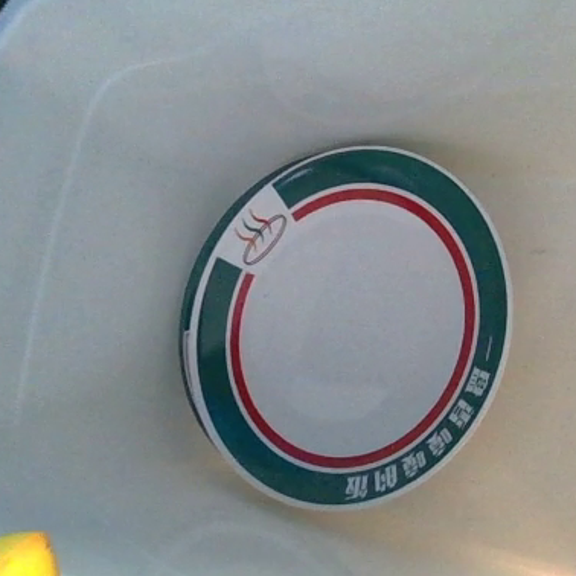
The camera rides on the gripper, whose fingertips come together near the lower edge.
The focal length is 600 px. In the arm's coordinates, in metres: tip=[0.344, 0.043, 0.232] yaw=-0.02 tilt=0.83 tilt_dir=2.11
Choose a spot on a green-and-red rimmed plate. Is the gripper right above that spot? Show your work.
Green-and-red rimmed plate: at (346, 328)
Where the gripper would land: (553, 501)
Gap right in the image ≈ -0.089 m
Gap up in the image ≈ 0.087 m
Image right, in the arm's axes = (cos(yaw), sin(yaw)) = (cos(-0.02), sin(-0.02)) = (1.000, -0.020)
Image up, in the arm's axes = (-sin(yaw), cos(yaw)) = (0.020, 1.000)
Move = gap right · image right + gap up · image up = -0.089 · (1.000, -0.020) + 0.087 · (0.020, 1.000) = (-0.087, 0.089) m
New position = tip + move = (0.344, 0.043) + (-0.087, 0.089) = (0.257, 0.132) m
Length of the move = √((-0.087)² + 0.089²) = 0.124 m
Lined up (within 0.02 m)? 0.124 ≥ 0.02, so no
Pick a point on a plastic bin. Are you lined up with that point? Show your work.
Plastic bin: at (93, 151)
Where the gripper would land: (553, 501)
Gap right in the image ≈ -0.179 m
Gap up in the image ≈ 0.170 m
Image right, in the arm's axes = (cos(yaw), sin(yaw)) = (cos(-0.02), sin(-0.02)) = (1.000, -0.020)
Image up, in the arm's axes = (-sin(yaw), cos(yaw)) = (0.020, 1.000)
Move = gap right · image right + gap up · image up = -0.179 · (1.000, -0.020) + 0.170 · (0.020, 1.000) = (-0.176, 0.174) m
New position = tip + move = (0.344, 0.043) + (-0.176, 0.174) = (0.168, 0.217) m
Length of the move = √((-0.176)² + 0.174²) = 0.247 m
Lined up (within 0.02 m)? 0.247 ≥ 0.02, so no
